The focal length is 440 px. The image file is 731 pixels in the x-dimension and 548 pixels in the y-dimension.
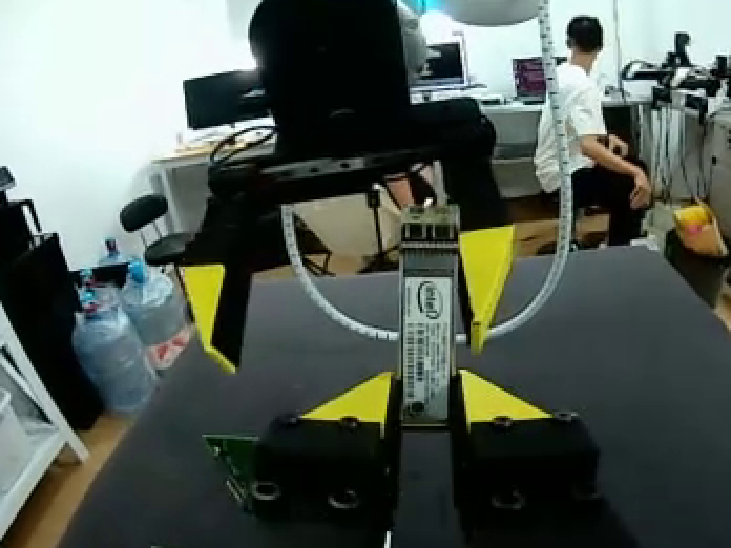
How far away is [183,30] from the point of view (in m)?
2.697

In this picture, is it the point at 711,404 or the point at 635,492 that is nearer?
the point at 635,492

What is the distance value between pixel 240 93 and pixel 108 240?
1.287 meters

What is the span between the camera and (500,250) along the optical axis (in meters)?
0.144

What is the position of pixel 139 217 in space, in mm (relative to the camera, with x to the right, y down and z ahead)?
(-1162, -248, 2042)

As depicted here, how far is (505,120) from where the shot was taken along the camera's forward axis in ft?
8.048

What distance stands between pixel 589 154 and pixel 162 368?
1985 mm

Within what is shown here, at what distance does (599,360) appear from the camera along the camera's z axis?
1.361ft

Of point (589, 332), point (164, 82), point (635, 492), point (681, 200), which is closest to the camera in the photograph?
point (635, 492)

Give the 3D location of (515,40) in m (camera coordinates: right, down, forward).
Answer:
(0.931, -1.466, 2.397)

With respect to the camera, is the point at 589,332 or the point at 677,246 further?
the point at 677,246

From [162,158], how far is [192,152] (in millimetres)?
194

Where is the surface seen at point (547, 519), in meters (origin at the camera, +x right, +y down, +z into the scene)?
(0.030, 0.045, 0.066)

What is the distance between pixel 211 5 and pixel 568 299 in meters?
3.186

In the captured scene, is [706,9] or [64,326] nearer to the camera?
[64,326]

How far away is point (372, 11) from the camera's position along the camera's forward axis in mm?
158

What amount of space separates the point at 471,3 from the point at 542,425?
0.964 feet

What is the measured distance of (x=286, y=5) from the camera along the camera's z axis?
0.155m

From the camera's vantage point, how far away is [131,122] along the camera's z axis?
229.4 cm

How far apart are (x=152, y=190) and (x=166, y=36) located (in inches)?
42.85

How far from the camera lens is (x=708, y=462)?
0.261 metres

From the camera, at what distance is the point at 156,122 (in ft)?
8.275

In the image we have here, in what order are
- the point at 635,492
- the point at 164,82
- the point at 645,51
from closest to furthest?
the point at 635,492 → the point at 645,51 → the point at 164,82
